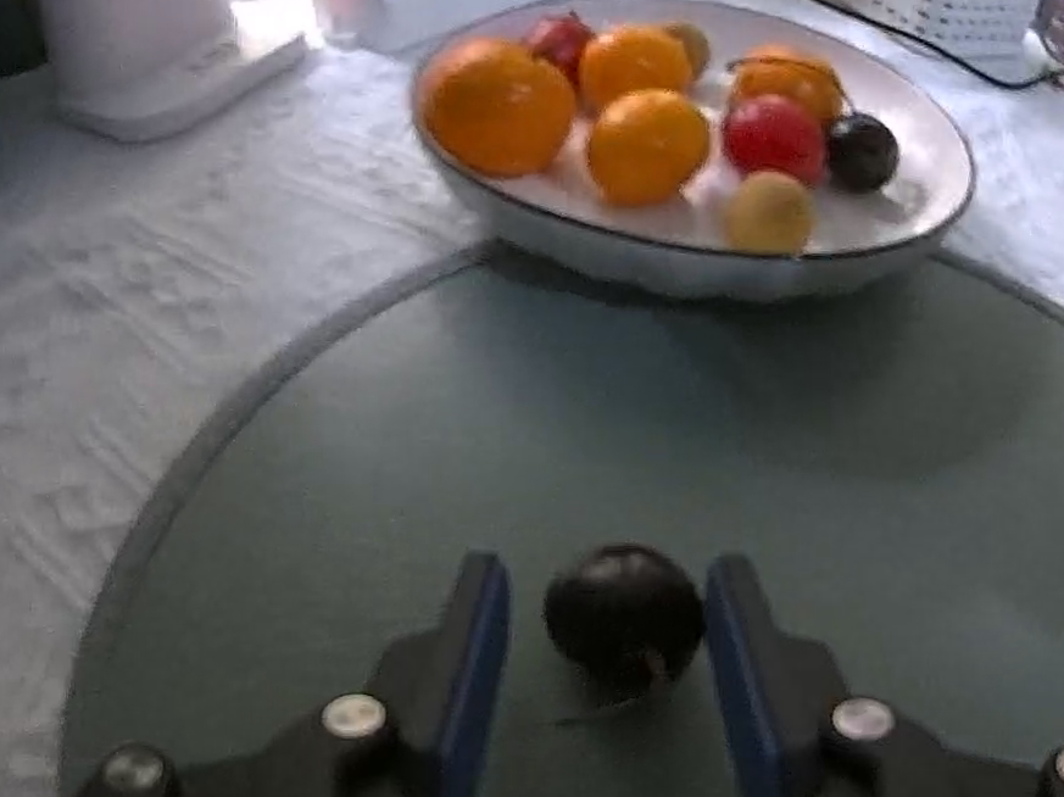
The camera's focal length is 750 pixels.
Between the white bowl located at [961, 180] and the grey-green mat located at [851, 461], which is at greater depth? The white bowl is further away.
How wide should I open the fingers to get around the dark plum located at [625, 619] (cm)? I'd say 2.4 cm.
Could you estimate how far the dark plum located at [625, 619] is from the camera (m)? The camera is 0.113 m from the dark plum located at [625, 619].
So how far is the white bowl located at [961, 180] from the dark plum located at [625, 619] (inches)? It comes to 6.5 in.
